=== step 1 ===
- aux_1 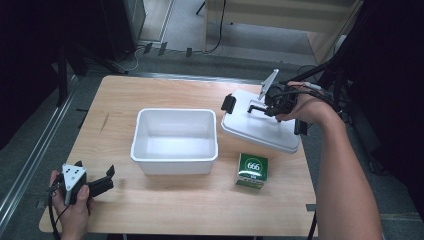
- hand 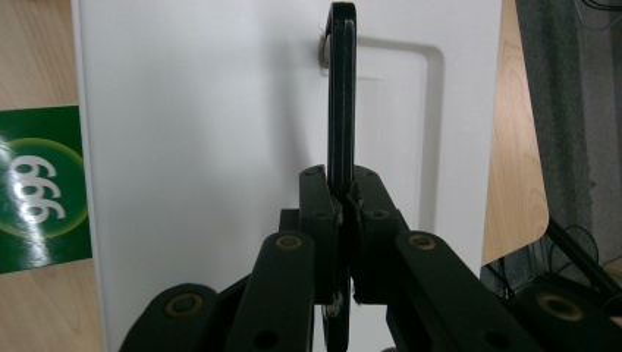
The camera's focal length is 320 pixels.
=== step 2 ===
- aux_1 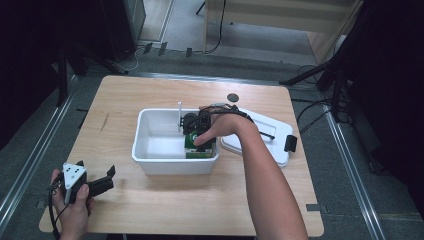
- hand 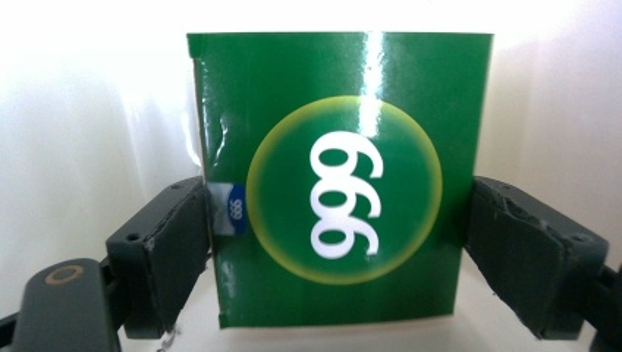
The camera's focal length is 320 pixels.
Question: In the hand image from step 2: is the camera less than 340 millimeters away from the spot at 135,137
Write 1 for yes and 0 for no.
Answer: 1

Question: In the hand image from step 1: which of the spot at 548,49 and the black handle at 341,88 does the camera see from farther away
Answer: In terms of distance to the camera, between the spot at 548,49 and the black handle at 341,88 the larger belongs to the spot at 548,49.

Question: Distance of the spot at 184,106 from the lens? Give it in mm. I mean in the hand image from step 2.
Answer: From the lens, the spot at 184,106 is about 153 millimeters away.

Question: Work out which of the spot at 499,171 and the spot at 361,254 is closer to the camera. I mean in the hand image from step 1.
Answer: Out of the spot at 499,171 and the spot at 361,254, closest to the camera is the spot at 361,254.

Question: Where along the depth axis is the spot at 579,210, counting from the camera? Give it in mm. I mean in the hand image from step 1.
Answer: The distance between the lens and the spot at 579,210 is 1206 millimeters.

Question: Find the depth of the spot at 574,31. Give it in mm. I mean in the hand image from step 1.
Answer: The camera's distance to the spot at 574,31 comes out to 1101 millimeters.

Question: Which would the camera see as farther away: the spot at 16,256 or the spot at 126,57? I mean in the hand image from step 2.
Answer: Of the spot at 16,256 and the spot at 126,57, the more remote from the camera is the spot at 16,256.

